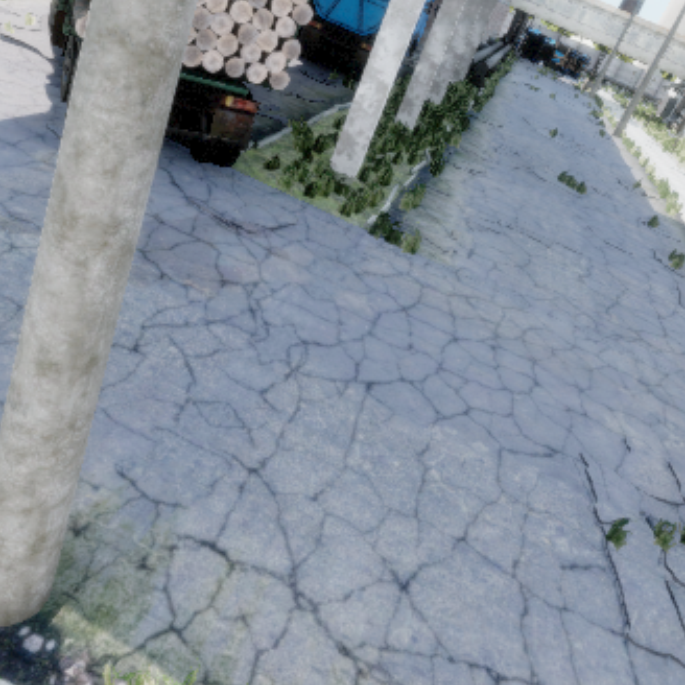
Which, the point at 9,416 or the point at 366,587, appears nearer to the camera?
the point at 9,416

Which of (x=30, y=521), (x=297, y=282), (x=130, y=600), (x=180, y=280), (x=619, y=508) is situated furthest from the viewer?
(x=297, y=282)

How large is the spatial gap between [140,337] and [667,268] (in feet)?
47.9

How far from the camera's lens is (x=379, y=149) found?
1621 cm

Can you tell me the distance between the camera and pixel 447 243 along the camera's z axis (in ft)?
41.4

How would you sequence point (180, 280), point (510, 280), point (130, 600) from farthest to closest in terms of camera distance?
point (510, 280)
point (180, 280)
point (130, 600)

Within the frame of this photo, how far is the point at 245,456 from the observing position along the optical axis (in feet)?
20.7

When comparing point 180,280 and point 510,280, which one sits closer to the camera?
point 180,280

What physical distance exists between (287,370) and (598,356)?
19.1 ft

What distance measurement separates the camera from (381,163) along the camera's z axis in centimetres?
1513

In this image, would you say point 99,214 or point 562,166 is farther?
point 562,166

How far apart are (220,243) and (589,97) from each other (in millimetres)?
57327

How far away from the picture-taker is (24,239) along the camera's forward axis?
7864mm

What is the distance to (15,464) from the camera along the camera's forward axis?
3.76m

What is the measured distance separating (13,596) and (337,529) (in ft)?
8.33

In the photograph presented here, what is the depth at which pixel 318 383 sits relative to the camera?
7595mm

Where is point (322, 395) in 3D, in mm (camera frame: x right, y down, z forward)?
(-197, 524, 7441)

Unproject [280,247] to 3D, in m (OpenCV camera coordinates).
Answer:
(-0.91, -1.49, 10.03)

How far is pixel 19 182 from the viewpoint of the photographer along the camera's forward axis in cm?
888

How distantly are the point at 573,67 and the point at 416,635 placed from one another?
3128 inches

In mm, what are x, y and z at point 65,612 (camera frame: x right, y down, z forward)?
(-1754, 1679, 4665)

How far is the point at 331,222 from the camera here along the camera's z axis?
11.5 meters

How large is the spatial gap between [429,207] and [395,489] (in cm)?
876
